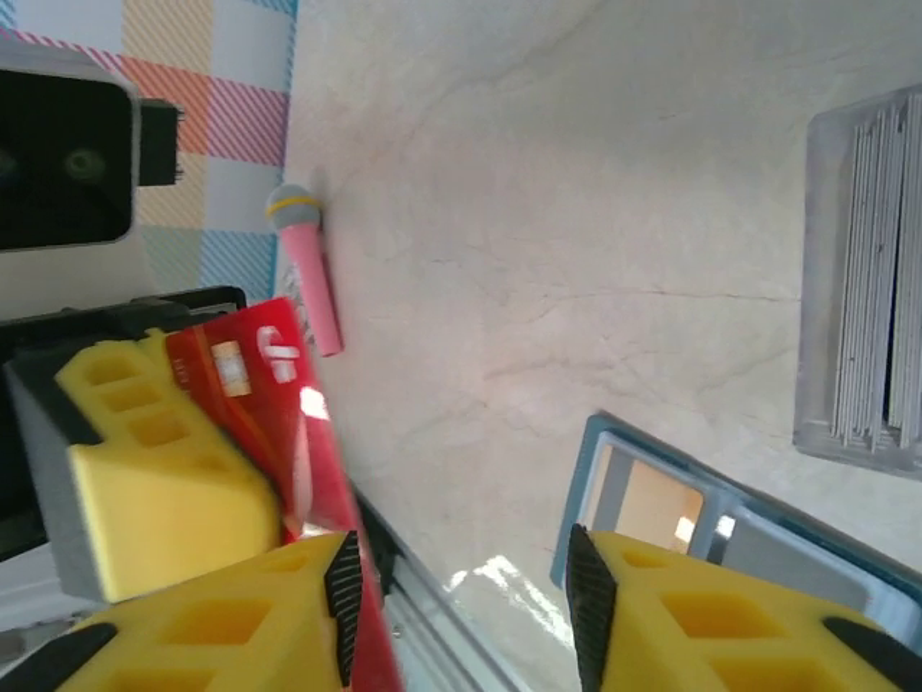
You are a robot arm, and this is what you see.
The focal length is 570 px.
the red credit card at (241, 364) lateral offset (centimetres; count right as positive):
-4.3
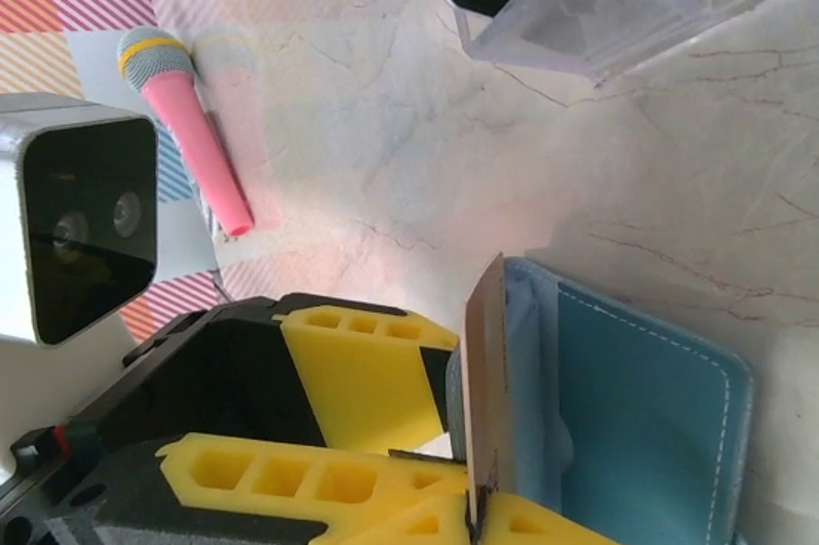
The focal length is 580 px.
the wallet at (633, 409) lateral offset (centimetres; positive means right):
+3.9
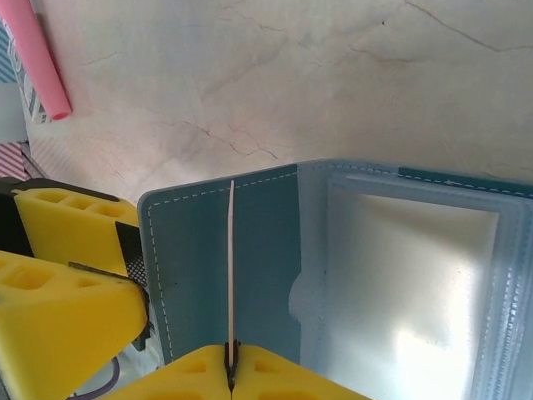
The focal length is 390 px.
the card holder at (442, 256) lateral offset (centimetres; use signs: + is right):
+6.7
